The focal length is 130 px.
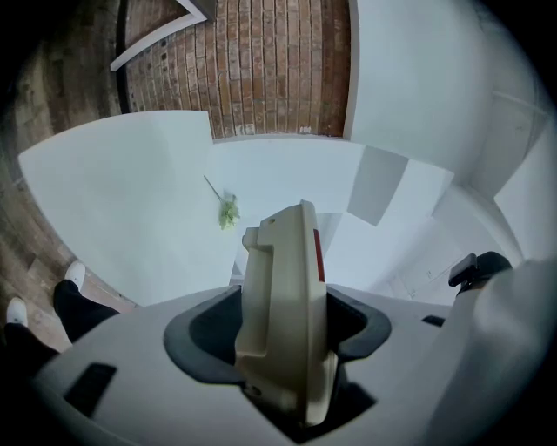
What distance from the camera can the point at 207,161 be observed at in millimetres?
360

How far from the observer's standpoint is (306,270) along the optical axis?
0.088 m

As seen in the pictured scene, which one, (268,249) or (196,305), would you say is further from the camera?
(268,249)

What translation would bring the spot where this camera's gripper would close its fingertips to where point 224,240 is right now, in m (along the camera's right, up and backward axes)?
(-0.236, -0.023, -0.416)

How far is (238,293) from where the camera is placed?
0.096 m

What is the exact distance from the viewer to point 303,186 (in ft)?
1.574

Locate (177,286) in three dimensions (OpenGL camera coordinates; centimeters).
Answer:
(-24.8, -15.6, -25.8)

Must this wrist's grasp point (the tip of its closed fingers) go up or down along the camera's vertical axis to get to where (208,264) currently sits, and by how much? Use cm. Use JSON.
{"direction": "down", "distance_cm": 8.8}

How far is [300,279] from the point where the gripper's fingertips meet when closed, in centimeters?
2.8

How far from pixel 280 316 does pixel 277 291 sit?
0.059ft

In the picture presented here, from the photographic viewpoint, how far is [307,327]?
69mm

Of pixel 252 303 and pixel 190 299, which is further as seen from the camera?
pixel 252 303

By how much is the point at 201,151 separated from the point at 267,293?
1.341 ft

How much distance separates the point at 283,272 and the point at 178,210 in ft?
0.999

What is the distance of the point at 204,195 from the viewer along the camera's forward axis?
0.373 m

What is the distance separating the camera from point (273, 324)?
3.11 inches

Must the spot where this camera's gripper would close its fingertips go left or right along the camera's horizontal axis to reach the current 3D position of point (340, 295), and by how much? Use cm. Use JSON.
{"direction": "right", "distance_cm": 3.3}

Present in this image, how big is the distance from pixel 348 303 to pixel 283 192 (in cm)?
46.8

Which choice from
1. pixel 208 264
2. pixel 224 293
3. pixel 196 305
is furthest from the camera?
pixel 208 264

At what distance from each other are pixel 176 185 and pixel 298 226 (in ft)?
0.988

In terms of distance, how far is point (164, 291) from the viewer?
0.692ft

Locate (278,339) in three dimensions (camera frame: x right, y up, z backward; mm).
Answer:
(0, -79, -72)

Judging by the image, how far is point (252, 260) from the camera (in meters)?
0.110

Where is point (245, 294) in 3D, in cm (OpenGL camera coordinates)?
(-2.8, -6.0, -10.0)

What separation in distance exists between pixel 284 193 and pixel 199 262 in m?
0.383

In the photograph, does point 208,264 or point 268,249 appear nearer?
point 268,249

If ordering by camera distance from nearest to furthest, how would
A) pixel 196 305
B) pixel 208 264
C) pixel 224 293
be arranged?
1. pixel 196 305
2. pixel 224 293
3. pixel 208 264
